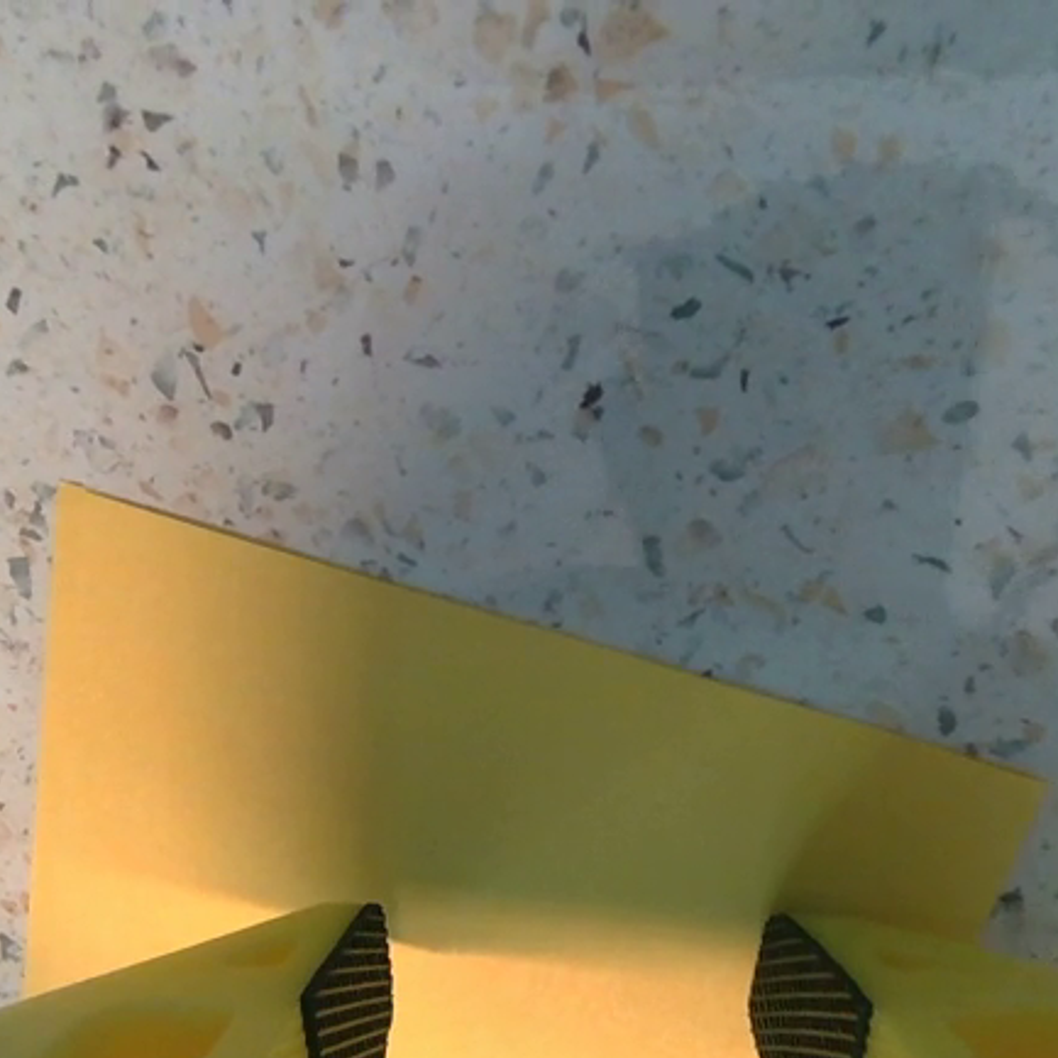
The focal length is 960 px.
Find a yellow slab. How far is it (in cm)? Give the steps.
Position in the image: (284, 731)
Opposite edges: (43, 738), (1036, 801)
Apparent size = sqrt((1036 - 43)**2 + (801 - 738)**2) = 995 px
True size ~ 10.0 cm
Depth = focal length * true size / apparent size = 960 * 10.0 / 995 = 9.6 cm
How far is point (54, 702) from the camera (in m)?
0.102
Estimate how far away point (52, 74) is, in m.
0.084
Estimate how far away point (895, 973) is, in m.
0.072
